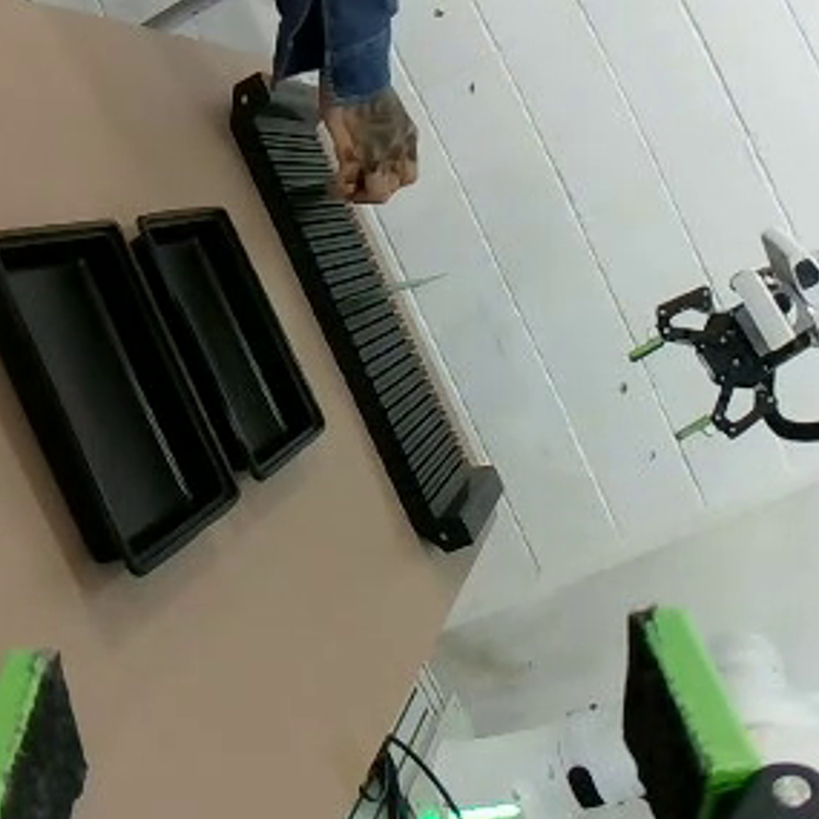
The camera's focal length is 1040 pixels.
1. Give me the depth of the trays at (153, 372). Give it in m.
Roughly 0.621 meters from the viewpoint.
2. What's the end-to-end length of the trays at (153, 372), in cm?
Around 19.2 centimeters long.
